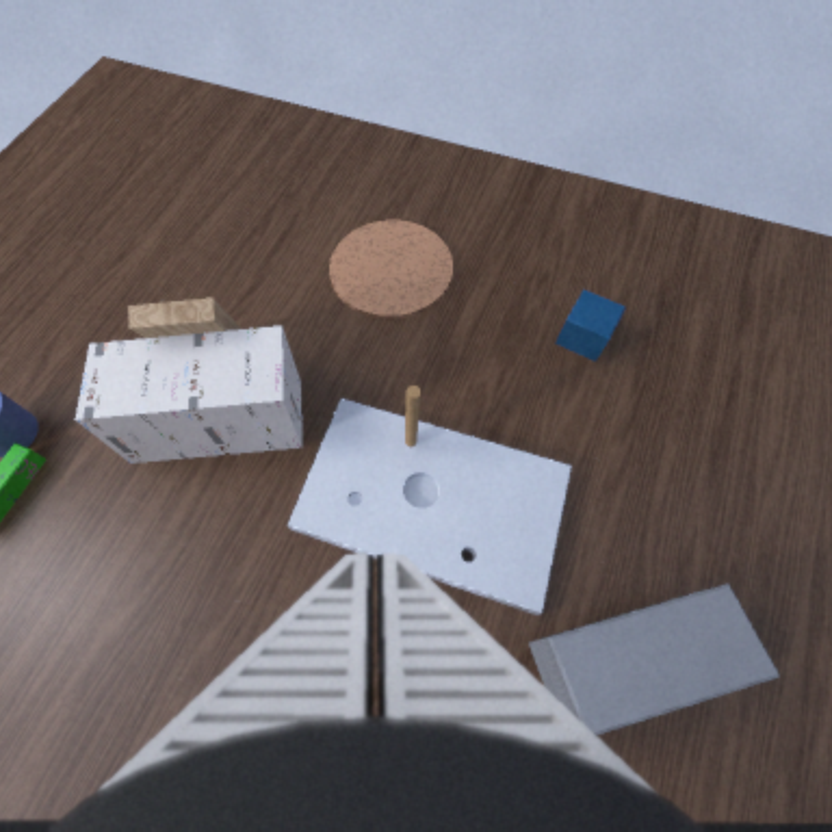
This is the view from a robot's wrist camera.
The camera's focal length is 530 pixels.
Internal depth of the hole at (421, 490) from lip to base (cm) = 0.6
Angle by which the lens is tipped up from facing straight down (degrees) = 26
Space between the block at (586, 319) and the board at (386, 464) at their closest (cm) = 7.8
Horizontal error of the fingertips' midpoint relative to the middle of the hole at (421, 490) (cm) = 7.7
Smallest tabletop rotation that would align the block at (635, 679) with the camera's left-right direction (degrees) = 17
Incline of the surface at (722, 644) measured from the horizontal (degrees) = 0
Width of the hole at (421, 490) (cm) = 2.1
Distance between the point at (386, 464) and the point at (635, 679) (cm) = 15.3
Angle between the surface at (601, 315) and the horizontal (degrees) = 0
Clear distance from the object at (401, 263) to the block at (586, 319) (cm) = 8.1
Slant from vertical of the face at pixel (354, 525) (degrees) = 90
